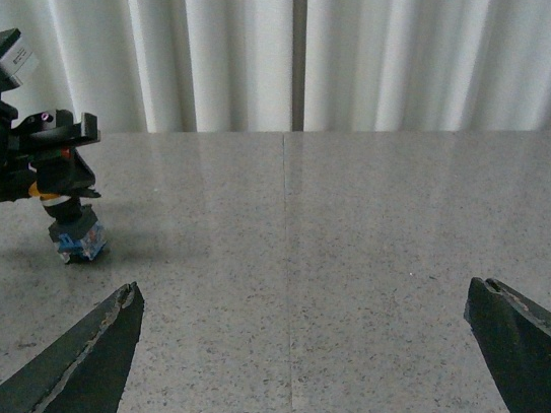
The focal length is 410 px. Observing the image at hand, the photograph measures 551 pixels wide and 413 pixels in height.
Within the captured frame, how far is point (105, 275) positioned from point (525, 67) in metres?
0.67

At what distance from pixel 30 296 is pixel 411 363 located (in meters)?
0.30

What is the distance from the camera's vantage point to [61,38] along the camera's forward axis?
0.58 metres

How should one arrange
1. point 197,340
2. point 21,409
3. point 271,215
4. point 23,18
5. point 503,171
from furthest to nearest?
point 23,18 > point 503,171 > point 271,215 > point 197,340 > point 21,409

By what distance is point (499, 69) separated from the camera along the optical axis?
0.65 m

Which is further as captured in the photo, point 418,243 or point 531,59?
point 531,59

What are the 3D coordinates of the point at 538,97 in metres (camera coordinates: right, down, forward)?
(0.417, -0.173, 0.650)

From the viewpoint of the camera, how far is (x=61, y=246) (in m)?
0.34

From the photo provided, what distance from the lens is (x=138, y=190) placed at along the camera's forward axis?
1.578 feet

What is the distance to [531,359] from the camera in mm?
82

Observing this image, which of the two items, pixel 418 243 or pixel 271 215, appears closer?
pixel 418 243

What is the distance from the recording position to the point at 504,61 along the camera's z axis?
0.64 meters

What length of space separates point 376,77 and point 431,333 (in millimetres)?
457

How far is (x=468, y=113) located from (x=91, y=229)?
59.9cm

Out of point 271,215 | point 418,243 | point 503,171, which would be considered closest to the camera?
point 418,243

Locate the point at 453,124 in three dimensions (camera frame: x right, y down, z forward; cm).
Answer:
(29.3, -13.6, 67.4)

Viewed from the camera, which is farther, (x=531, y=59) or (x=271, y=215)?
(x=531, y=59)

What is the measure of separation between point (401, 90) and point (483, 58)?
12.9cm

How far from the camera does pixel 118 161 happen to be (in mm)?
549

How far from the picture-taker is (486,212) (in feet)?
1.45

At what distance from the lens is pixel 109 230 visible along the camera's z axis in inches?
15.94

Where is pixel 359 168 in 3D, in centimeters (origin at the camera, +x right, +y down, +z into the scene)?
(11.0, -4.9, 53.4)

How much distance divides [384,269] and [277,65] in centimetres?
38.5
